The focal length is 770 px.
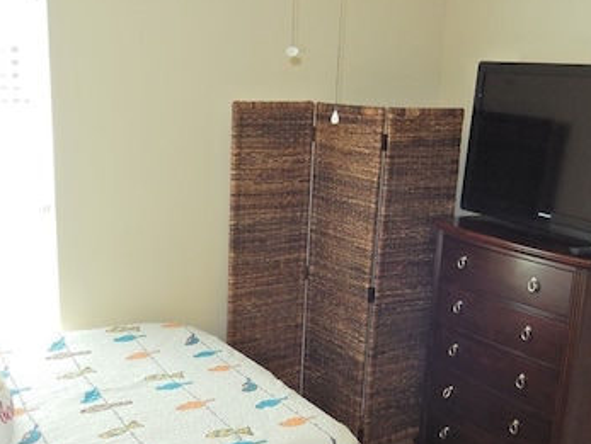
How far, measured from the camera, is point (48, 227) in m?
3.26

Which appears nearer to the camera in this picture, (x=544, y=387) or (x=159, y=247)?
(x=544, y=387)

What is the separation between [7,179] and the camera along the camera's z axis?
10.3 feet

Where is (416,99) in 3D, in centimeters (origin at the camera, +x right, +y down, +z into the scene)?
(61, -62, 402)

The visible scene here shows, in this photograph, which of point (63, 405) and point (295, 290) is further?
point (295, 290)

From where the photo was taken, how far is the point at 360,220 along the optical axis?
11.2 ft

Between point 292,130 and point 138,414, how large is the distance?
1.62 metres

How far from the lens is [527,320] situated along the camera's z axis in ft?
9.57

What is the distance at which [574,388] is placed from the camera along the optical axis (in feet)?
9.14

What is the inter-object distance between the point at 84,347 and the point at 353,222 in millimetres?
1278

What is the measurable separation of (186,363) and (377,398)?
38.6 inches

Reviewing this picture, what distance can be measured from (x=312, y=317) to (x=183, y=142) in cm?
104

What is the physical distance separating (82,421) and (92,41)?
1.59 meters

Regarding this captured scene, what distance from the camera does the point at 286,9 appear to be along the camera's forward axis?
11.8 ft

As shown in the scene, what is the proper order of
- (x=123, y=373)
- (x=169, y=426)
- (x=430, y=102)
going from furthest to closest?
(x=430, y=102) > (x=123, y=373) > (x=169, y=426)

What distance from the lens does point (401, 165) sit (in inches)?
131

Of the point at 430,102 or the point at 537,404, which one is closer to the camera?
the point at 537,404

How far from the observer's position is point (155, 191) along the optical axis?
3.44 meters

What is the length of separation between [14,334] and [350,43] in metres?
2.04

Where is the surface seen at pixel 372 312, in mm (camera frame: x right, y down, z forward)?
(337, 399, 3392)

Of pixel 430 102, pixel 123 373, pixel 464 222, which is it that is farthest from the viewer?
pixel 430 102

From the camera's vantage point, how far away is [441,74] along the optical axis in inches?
159

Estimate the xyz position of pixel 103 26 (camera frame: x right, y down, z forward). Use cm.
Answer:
(-79, -80, 324)
